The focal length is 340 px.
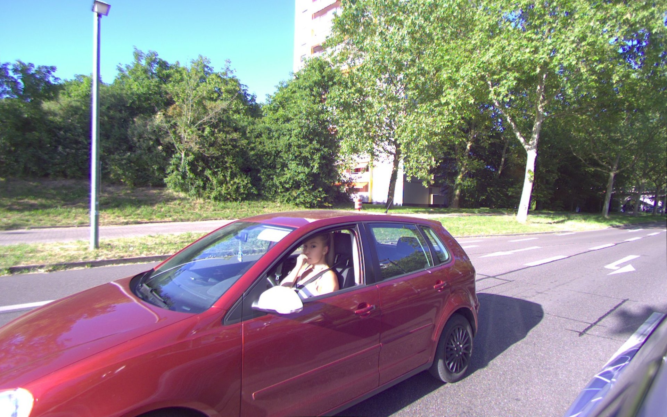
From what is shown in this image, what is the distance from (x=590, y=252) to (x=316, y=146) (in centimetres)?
1574

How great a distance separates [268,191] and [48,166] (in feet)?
36.7

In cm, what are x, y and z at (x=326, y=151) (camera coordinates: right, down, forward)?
(-15, -346, 2349)

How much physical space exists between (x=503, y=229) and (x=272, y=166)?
14207mm

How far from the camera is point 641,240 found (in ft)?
51.4

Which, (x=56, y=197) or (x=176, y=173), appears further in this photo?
(x=176, y=173)

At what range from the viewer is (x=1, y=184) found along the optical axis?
16051 mm

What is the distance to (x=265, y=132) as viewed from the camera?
2267cm

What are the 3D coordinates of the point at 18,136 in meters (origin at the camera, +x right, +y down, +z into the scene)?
(-14.74, -3.11, 16.39)

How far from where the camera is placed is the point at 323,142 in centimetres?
2538

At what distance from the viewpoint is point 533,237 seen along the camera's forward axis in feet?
52.8

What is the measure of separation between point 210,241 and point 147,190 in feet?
59.6

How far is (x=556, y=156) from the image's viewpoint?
41665 mm

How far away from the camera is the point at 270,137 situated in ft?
75.3

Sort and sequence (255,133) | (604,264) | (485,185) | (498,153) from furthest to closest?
(498,153)
(485,185)
(255,133)
(604,264)

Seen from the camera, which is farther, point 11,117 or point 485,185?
point 485,185

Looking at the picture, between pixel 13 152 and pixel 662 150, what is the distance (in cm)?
5611

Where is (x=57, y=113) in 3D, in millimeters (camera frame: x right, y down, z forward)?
(-14892, -4833, 18915)

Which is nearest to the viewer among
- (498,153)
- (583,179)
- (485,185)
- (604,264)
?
(604,264)

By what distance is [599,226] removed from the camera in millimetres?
25029

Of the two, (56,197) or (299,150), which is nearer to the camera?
(56,197)

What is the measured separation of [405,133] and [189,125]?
1281cm

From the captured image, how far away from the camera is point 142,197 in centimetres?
1768
